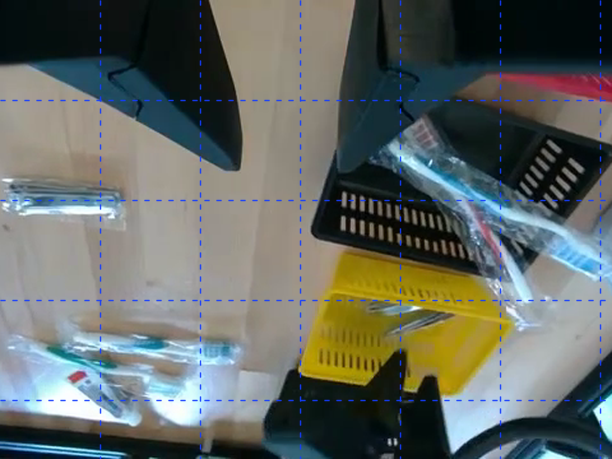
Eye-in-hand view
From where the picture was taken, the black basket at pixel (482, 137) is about 277 mm away.
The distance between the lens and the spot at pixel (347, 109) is 85 mm.
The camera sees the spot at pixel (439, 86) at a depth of 61 mm.
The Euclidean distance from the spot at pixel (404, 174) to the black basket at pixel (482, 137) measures 69 mm.
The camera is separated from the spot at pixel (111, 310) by 410 mm.
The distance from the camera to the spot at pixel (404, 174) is 256 mm.
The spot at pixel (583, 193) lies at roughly 241 mm from the camera.
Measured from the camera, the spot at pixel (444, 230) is 301 mm away.
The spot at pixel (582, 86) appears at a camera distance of 200 mm.
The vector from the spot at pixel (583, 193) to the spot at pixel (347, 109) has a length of 224 mm.
